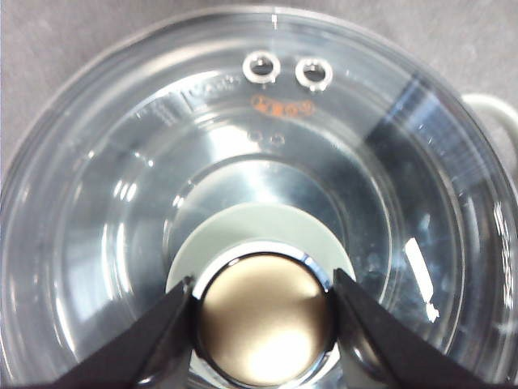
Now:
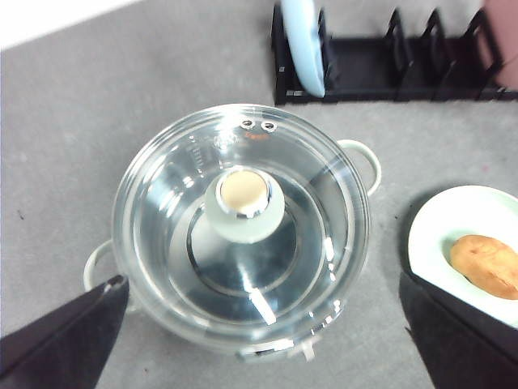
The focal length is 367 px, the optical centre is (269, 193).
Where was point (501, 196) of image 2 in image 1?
out of view
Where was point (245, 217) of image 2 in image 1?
out of view
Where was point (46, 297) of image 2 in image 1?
out of view
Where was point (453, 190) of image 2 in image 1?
out of view
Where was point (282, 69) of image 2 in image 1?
out of view
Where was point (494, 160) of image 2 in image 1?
out of view
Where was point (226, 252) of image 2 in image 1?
hidden
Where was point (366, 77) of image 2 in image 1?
out of view
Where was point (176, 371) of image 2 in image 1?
out of view
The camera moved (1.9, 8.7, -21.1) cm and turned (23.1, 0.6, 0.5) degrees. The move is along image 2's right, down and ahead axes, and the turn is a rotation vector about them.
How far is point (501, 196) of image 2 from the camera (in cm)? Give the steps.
Same point in image 1: out of view, so can't triangulate
Depth ≈ 50.8 cm
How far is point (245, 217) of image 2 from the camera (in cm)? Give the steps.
Same point in image 1: out of view, so can't triangulate
Depth ≈ 29.5 cm
